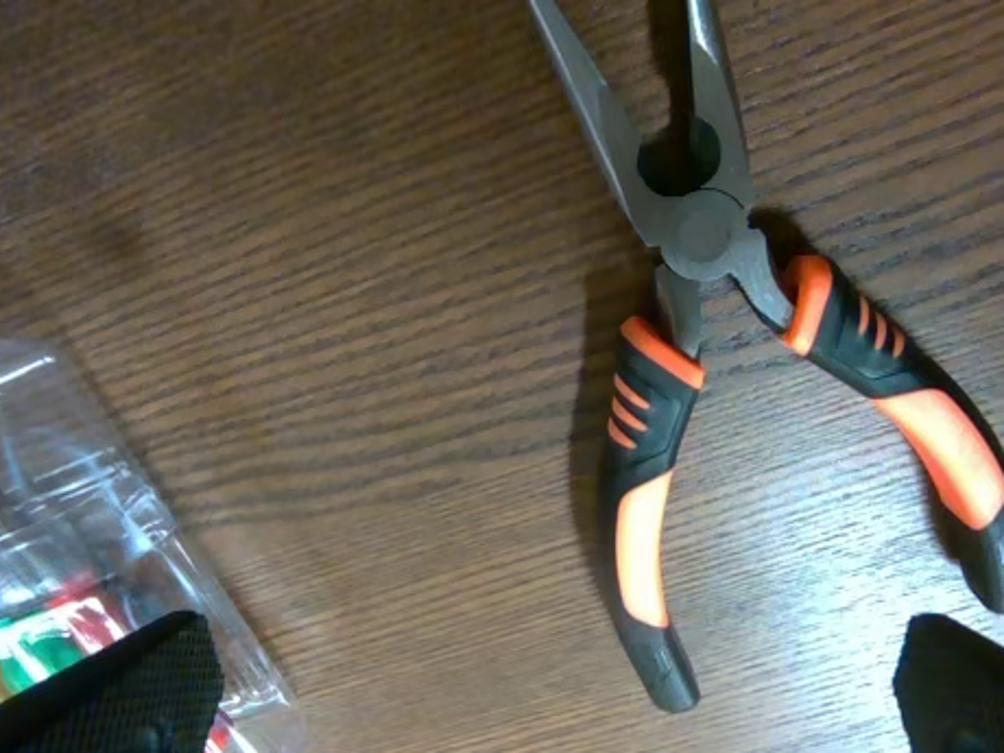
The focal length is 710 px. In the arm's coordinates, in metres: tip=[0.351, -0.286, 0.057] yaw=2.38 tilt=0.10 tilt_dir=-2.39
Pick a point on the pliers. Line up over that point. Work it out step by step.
Pliers: pixel (826, 317)
Going straight down, the gripper lands at: (554, 452)
Gap right in the picture ≈ 0.049 m
Gap up in the picture ≈ 0.034 m
Picture right, in the arm's axes = (cos(yaw), sin(yaw)) = (cos(2.38), sin(2.38)) = (-0.724, 0.690)
Picture up, in the arm's axes = (-sin(yaw), cos(yaw)) = (-0.690, -0.724)
Move = gap right × picture right + gap up × picture up = 0.049 × (-0.724, 0.690) + 0.034 × (-0.690, -0.724) = (-0.059, 0.009) m
Goal = tip + move = (0.351, -0.286) + (-0.059, 0.009) = (0.292, -0.277) m
Length of the move = √((-0.059)² + 0.009²) = 0.060 m
Already lined up (within 0.02 m)? 0.060 ≥ 0.02, so no
